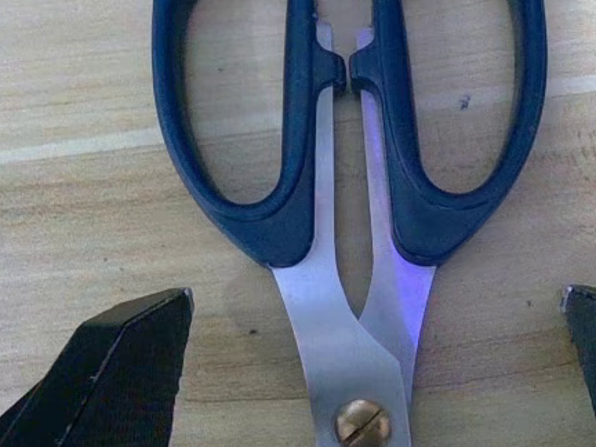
Give me the depth of the scissors at (410, 207). Answer in a sentence.
Its depth is about 0.104 m.
Can you measure the scissors at (410, 207) to the point at (584, 200)? Tell me briefly.
Somewhere around 0.038 m.
From this vantage point, how far off is the point at (126, 137)? Tell me briefly.
Close to 0.127 m.
What's the camera depth reading for the point at (145, 319)? Answer in a sentence.
The depth is 0.081 m.
Judging from the image, how far is the point at (402, 197) from the point at (145, 319)? Answer in a sentence.
They're about 0.052 m apart.
Estimate the camera's range to the point at (94, 380). Answer in a sentence.
The point at (94, 380) sits about 0.067 m away.
Please tell me the depth of the point at (467, 392) as seen from the camera. Answer in a sentence.
It's 0.103 m away.
How far away does the point at (351, 220) sit from the point where this was shot? Tell me briefly.
0.114 m.
